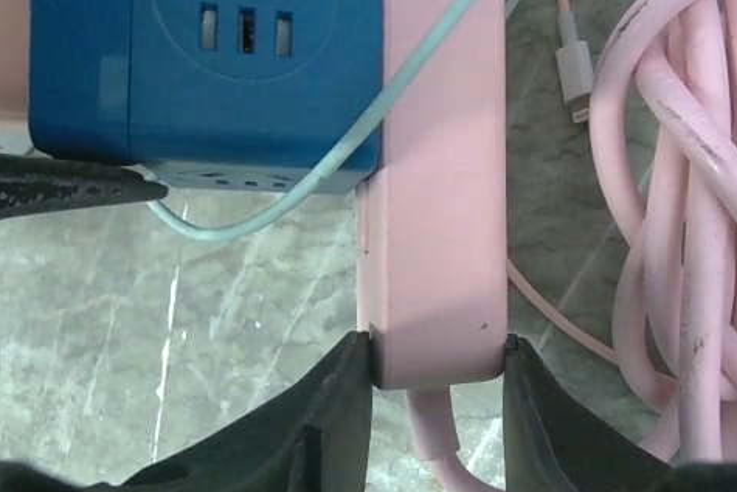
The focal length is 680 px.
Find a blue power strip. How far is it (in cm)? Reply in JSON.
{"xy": [207, 0], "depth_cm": 11.9}
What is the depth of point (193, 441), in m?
0.24
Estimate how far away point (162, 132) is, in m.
0.12
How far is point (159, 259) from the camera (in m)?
0.25
